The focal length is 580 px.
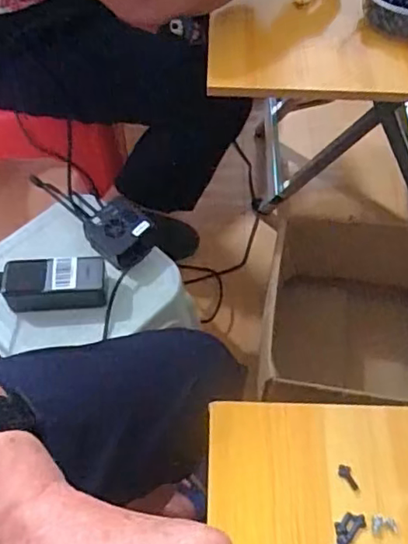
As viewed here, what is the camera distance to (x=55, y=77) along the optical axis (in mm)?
900

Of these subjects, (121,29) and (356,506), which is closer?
(356,506)

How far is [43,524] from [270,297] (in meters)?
0.720

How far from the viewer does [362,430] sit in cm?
47.5

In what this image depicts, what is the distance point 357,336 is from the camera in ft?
3.528

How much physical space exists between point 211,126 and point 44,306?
0.406m

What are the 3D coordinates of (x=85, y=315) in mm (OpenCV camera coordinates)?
(-166, 60, 818)

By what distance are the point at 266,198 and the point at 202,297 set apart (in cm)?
25.6

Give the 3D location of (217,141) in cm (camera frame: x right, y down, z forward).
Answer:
(2.4, -22.7, 98.8)

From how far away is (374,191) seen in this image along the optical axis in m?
1.261

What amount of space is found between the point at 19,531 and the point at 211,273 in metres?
0.922

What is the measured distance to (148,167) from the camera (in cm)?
102.7

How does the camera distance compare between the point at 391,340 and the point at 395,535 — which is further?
the point at 391,340

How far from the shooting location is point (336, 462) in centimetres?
46.4

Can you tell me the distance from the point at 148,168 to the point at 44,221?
22.5cm

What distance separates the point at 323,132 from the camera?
1.274 metres

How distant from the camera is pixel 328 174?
4.091 ft

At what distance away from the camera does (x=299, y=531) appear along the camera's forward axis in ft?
1.438

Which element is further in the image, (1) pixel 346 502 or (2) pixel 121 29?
(2) pixel 121 29

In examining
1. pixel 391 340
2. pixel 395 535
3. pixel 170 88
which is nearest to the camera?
pixel 395 535

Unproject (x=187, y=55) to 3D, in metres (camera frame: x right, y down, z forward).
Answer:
(-0.024, -0.322, 0.839)

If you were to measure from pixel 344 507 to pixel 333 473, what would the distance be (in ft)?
0.082

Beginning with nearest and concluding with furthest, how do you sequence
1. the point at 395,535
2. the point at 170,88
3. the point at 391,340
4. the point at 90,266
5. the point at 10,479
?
the point at 10,479
the point at 395,535
the point at 90,266
the point at 170,88
the point at 391,340
